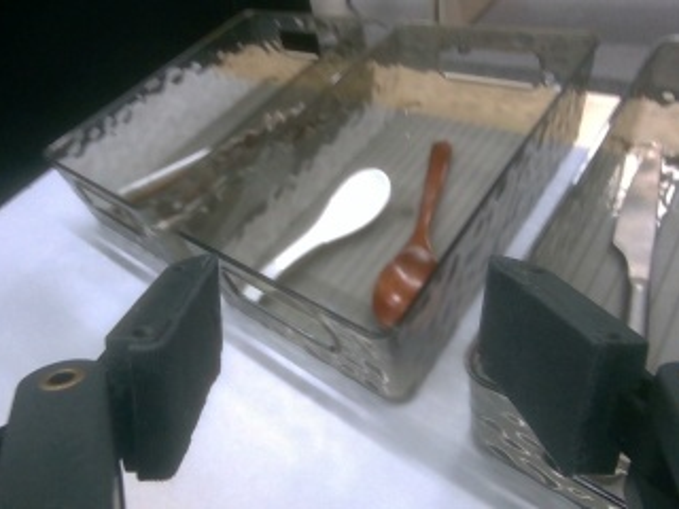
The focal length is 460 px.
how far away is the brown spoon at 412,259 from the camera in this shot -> The brown spoon at 412,259 sits about 11.4 inches away.
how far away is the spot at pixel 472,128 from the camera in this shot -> The spot at pixel 472,128 sits about 15.4 inches away.
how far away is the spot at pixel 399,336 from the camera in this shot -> The spot at pixel 399,336 sits about 8.0 inches away.
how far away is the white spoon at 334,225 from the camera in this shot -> The white spoon at 334,225 sits about 12.9 inches away.
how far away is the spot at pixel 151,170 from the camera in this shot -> The spot at pixel 151,170 sits about 17.8 inches away.
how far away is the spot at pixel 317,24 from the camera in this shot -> The spot at pixel 317,24 sits about 17.2 inches away.
